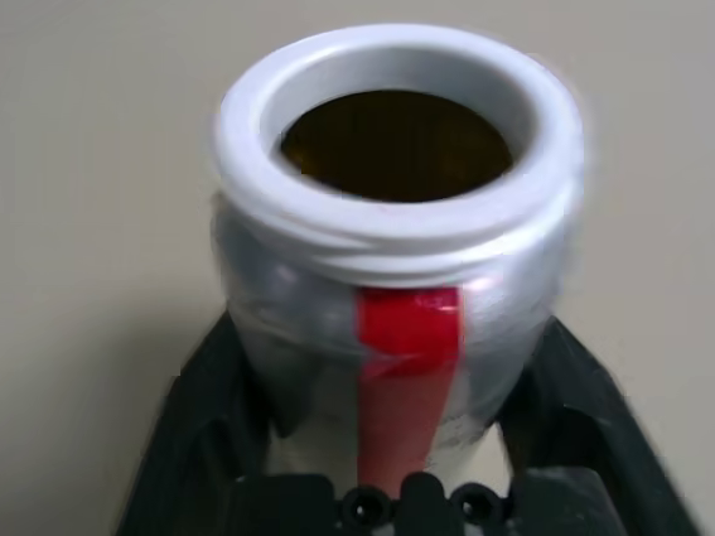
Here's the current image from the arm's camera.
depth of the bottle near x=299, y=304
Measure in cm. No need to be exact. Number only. 6
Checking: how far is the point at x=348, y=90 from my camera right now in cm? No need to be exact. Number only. 8
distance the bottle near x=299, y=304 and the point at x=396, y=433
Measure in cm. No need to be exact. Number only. 3
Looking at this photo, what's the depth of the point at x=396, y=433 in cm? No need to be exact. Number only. 8
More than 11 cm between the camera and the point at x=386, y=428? no
